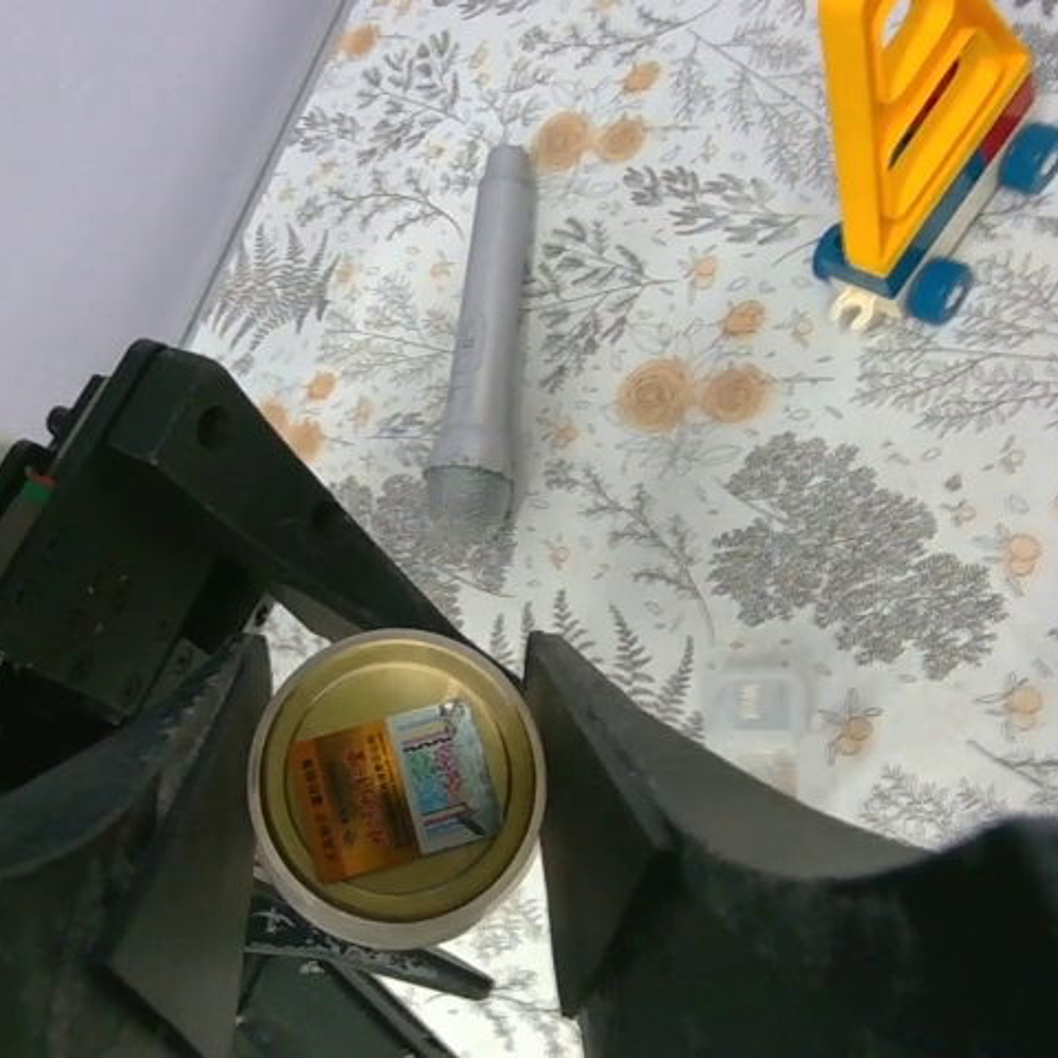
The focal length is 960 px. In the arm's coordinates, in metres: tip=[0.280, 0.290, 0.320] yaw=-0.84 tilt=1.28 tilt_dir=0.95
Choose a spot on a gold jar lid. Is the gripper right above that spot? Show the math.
Gold jar lid: pixel (397, 673)
Spot straight below the gripper: (856, 785)
Offset right in the picture ~ 0.012 m, after correcting for the viewing angle (in raw pixels, the point is left of the landing spot)
Offset up in the picture ~ -0.006 m, after correcting for the viewing angle (in raw pixels, the point is above the landing spot)
Picture right, in the arm's axes = (cos(yaw), sin(yaw)) = (cos(-0.84), sin(-0.84)) = (0.667, -0.745)
Picture up, in the arm's axes = (-sin(yaw), cos(yaw)) = (0.745, 0.667)
Move = offset right * picture right + offset up * picture up = 0.012 * (0.667, -0.745) + (-0.006) * (0.745, 0.667) = (0.004, -0.013) m
Target = tip + move = (0.280, 0.290) + (0.004, -0.013) = (0.284, 0.277) m
Length of the move = sqrt(0.004**2 + (-0.013)**2) = 0.014 m
Lined up (within 0.02 m)? 0.014 < 0.02, so yes
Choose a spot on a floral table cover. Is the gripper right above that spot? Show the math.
Floral table cover: pixel (981, 519)
Spot straight below the gripper: (856, 785)
Offset right in the picture ~ 0.063 m
Offset up in the picture ~ 0.102 m
Picture right, in the arm's axes = (cos(yaw), sin(yaw)) = (cos(-0.84), sin(-0.84)) = (0.667, -0.745)
Picture up, in the arm's axes = (-sin(yaw), cos(yaw)) = (0.745, 0.667)
Move = offset right * picture right + offset up * picture up = 0.063 * (0.667, -0.745) + 0.102 * (0.745, 0.667) = (0.118, 0.021) m
Target = tip + move = (0.280, 0.290) + (0.118, 0.021) = (0.398, 0.311) m
Length of the move = sqrt(0.118**2 + 0.021**2) = 0.120 m
Lined up (within 0.02 m)? 0.120 >= 0.02, so no
